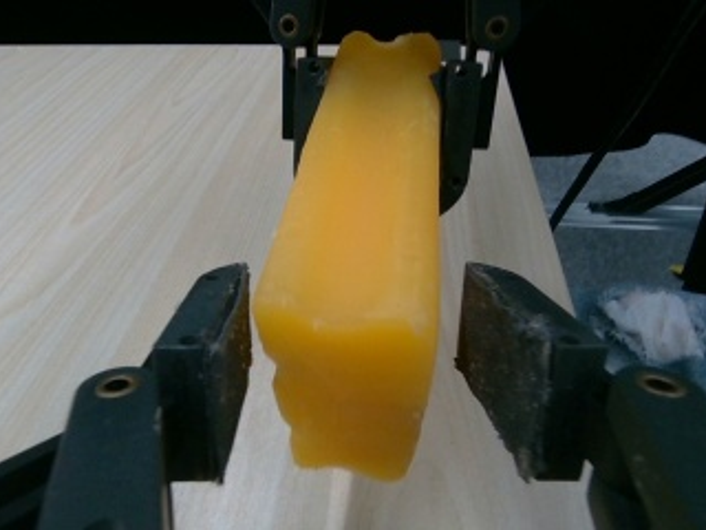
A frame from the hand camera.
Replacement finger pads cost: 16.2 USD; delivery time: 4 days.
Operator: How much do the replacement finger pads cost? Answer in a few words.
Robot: 16.2 USD
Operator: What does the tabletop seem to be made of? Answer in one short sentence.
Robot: It seems to be made of pale wood or a wood-effect laminate.
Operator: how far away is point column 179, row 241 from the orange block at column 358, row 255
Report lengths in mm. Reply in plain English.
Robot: 180 mm
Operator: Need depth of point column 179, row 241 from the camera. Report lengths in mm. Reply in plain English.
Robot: Around 248 mm.
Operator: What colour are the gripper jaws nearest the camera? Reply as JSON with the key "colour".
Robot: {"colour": "black"}
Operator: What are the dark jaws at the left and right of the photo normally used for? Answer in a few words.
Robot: Gripping and holding objects
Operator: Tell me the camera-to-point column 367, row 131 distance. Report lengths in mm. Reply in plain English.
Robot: I'd estimate 118 mm.
